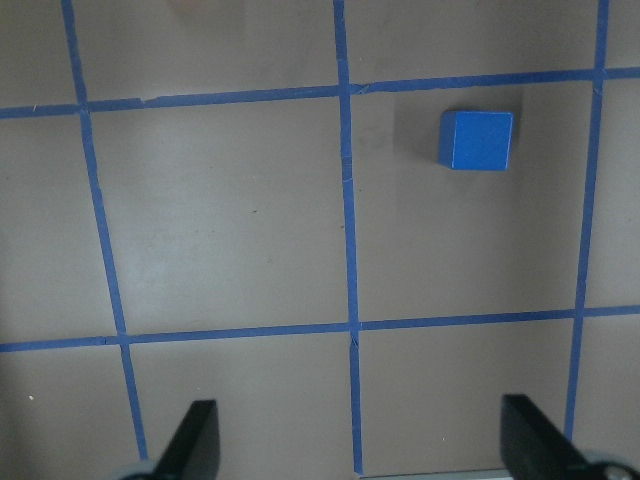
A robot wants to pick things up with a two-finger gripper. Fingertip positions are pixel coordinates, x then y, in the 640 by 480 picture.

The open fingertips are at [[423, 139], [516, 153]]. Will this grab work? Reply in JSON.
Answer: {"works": true}

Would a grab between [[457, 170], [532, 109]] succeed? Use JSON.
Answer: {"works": false, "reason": "finger_hits_object"}

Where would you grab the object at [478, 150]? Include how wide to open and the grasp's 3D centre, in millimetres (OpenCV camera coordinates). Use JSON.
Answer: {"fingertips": [[458, 187], [481, 90]], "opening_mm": 89, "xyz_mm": [132, -89, 425]}

